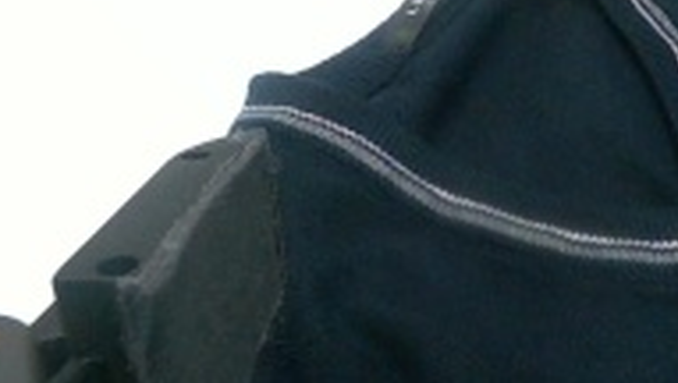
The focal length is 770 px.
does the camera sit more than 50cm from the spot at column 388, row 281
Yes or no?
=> no
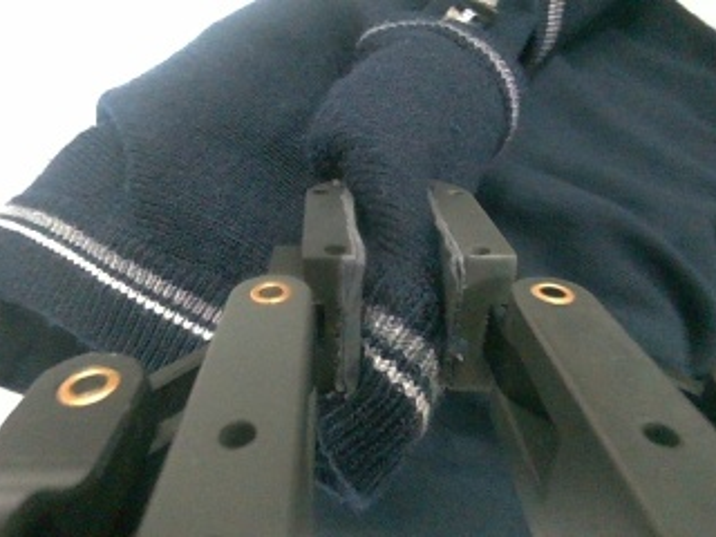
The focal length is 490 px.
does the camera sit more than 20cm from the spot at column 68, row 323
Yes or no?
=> no
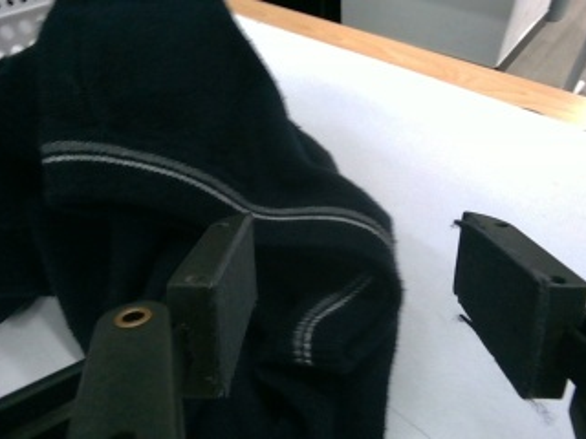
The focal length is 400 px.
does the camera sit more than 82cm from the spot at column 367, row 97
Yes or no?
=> no
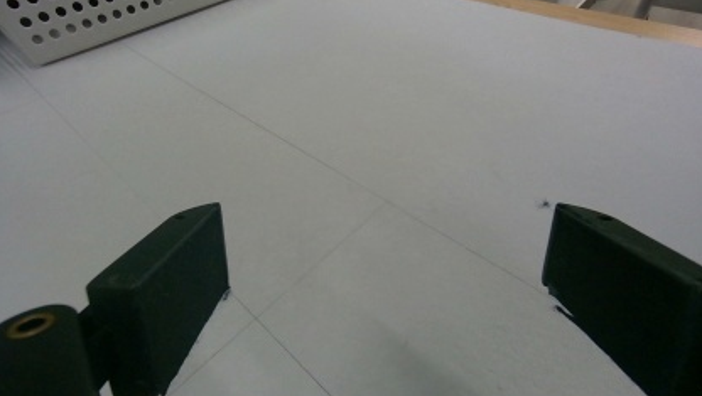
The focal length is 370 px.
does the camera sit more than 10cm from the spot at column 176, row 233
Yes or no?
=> no
